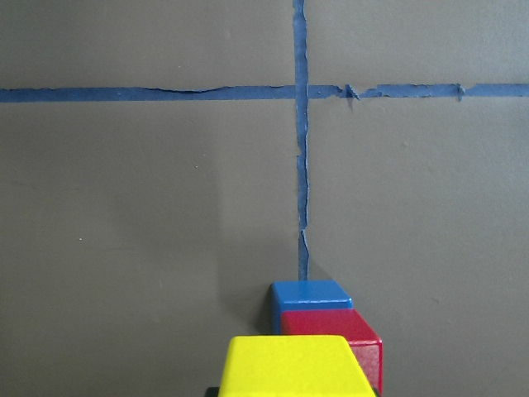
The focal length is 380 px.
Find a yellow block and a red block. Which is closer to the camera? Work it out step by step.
Yellow block: pixel (307, 365), depth ≈ 14.1 cm
Red block: pixel (345, 322), depth ≈ 23.2 cm
Compare the depths: 14.1 < 23.2
Answer: yellow block
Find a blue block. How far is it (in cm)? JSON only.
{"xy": [318, 294], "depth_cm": 26.3}
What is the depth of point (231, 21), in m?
0.282
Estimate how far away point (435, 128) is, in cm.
29.9
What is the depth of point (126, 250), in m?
0.287
